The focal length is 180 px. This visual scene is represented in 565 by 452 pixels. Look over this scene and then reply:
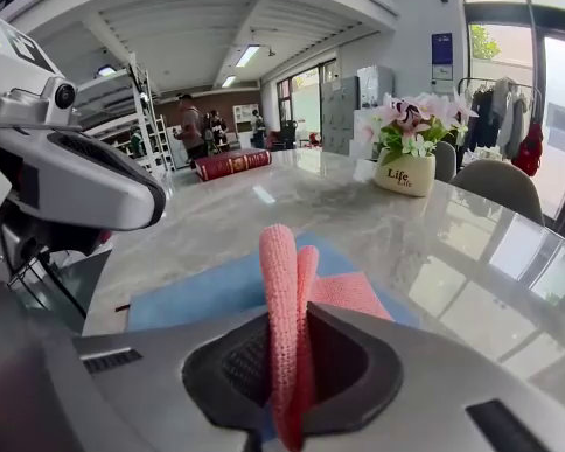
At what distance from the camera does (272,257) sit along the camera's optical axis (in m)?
0.096

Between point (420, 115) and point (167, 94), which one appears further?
point (167, 94)

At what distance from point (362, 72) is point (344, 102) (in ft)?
1.907

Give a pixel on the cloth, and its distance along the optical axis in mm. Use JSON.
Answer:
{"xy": [279, 304], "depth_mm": 83}

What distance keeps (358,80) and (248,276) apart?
3.375m

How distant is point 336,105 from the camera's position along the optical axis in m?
2.712

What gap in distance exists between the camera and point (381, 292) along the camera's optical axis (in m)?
0.129

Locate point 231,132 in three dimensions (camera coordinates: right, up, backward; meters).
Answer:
(-1.679, 2.969, -5.157)

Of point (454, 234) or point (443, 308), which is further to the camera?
point (454, 234)

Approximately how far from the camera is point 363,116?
87.99 inches

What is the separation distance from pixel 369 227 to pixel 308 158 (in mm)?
457

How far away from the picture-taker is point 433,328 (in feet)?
0.315

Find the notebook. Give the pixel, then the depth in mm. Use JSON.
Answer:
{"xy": [203, 291], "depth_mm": 153}

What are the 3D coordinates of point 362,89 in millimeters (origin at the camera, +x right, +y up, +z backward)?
(1233, 2180, -2162)

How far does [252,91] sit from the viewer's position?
4.857 meters

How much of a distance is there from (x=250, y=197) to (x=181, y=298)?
233mm

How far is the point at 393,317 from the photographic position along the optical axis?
0.355ft

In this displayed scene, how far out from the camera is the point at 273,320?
0.081m

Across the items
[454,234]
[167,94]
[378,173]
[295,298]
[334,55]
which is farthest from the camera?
[167,94]
